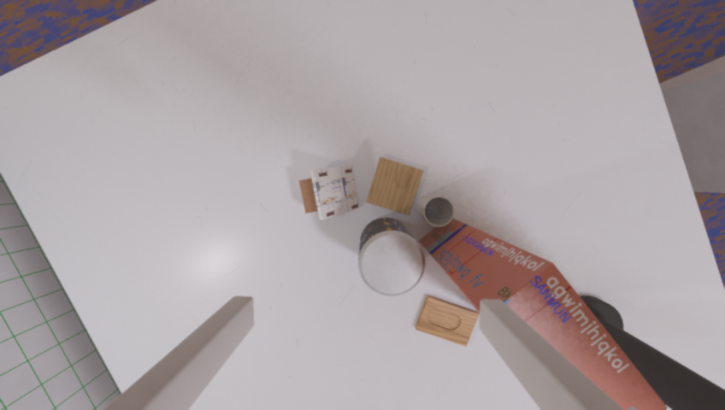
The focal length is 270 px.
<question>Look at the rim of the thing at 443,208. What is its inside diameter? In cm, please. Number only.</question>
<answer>4</answer>
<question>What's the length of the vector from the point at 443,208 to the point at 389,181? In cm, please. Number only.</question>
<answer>8</answer>
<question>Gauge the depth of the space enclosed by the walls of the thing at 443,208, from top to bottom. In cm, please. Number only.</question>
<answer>6</answer>
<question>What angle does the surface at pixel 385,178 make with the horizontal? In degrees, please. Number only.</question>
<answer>0</answer>
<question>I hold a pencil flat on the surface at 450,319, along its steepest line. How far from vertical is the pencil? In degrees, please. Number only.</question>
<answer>90</answer>
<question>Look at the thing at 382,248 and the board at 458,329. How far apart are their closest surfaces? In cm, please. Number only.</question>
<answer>7</answer>
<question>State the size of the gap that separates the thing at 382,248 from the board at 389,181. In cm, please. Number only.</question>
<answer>1</answer>
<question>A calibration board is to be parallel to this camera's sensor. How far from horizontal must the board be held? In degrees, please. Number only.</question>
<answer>6</answer>
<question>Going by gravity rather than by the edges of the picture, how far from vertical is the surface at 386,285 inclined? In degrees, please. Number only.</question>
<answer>90</answer>
